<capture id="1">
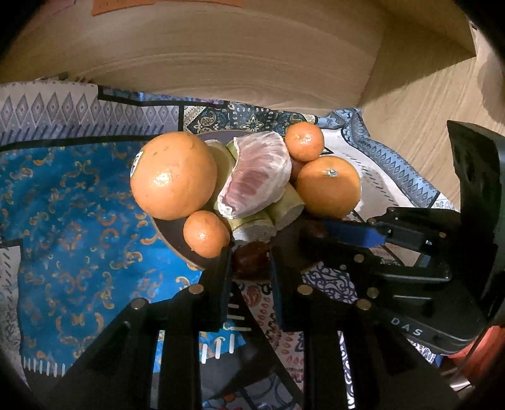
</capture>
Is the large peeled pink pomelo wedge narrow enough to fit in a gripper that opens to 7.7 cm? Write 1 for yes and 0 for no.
1
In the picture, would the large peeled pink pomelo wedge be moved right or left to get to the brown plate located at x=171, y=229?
Left
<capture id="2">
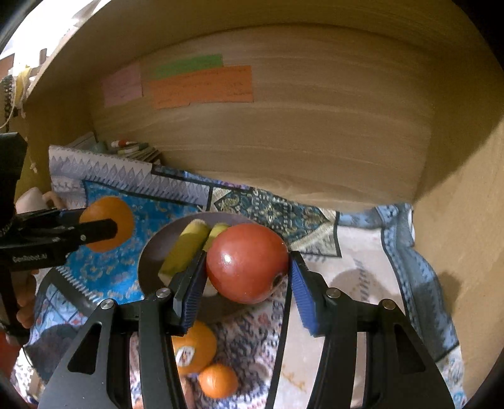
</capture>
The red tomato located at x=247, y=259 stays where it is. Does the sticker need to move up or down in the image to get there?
Up
